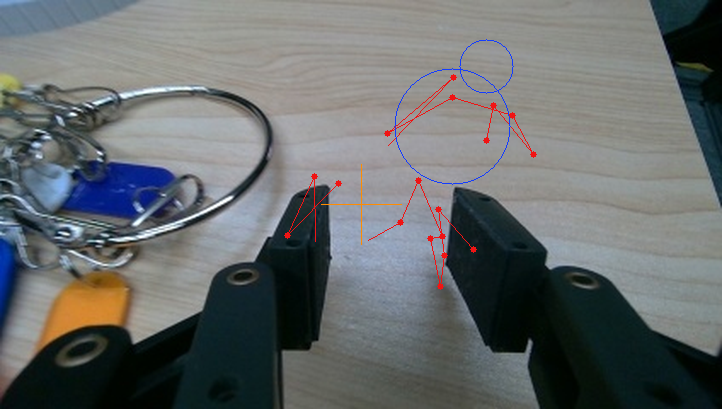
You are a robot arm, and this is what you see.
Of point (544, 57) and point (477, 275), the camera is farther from point (544, 57).
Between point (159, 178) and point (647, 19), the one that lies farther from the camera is point (647, 19).
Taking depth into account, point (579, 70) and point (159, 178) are 0.18 m apart.
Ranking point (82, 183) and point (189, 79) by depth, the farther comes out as point (189, 79).
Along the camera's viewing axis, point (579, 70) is 0.17 m out.
